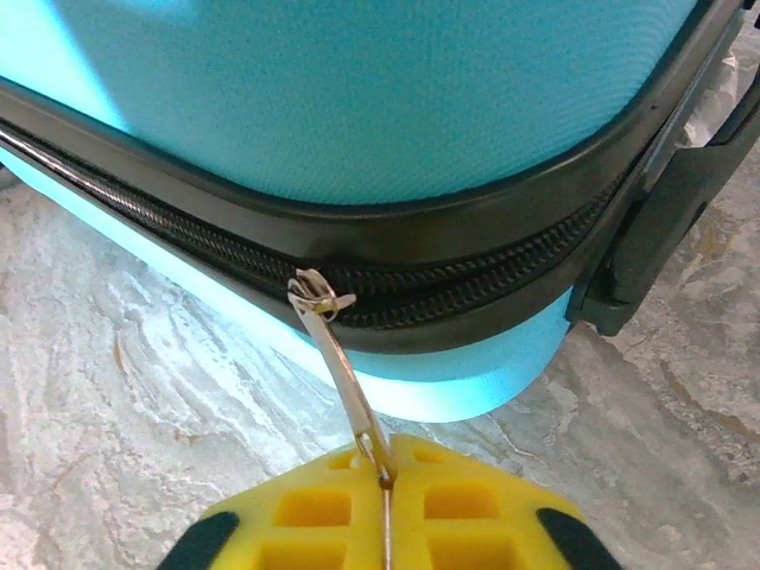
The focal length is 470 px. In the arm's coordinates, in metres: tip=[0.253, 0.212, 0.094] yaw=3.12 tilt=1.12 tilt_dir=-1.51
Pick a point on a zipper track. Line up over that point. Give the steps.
Zipper track: at (399, 297)
Where the gripper would land: (386, 461)
Offset right in the picture ≈ 0.008 m
Offset up in the picture ≈ 0.017 m
Picture right, in the arm's axes = (cos(yaw), sin(yaw)) = (cos(3.12), sin(3.12)) = (-1.000, 0.022)
Picture up, in the arm's axes = (-sin(yaw), cos(yaw)) = (-0.022, -1.000)
Move = offset right * picture right + offset up * picture up = 0.008 * (-1.000, 0.022) + 0.017 * (-0.022, -1.000) = (-0.008, -0.017) m
New position = tip + move = (0.253, 0.212) + (-0.008, -0.017) = (0.245, 0.195) m
Distance to move = sqrt((-0.008)^2 + (-0.017)^2) = 0.019 m
Already lined up (within 0.02 m)? 0.019 < 0.02, so yes
